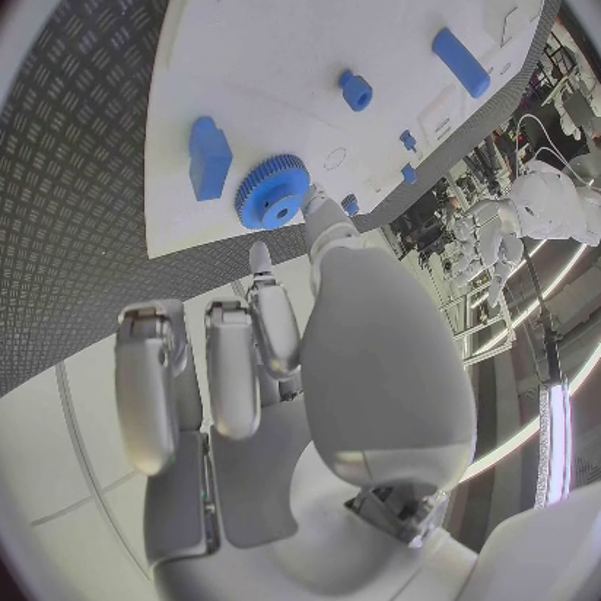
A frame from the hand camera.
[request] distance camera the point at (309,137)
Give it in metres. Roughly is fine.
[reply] That's 0.12 metres.
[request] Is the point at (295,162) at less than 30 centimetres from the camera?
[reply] Yes.
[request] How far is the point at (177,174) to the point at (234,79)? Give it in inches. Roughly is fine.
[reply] They're about 2 inches apart.
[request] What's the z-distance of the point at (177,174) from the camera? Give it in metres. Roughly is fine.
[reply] Somewhere near 0.09 metres.
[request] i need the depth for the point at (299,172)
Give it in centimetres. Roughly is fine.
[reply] Depth: 13 centimetres.
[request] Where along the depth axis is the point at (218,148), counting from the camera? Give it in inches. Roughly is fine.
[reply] The point at (218,148) sits about 3 inches away.
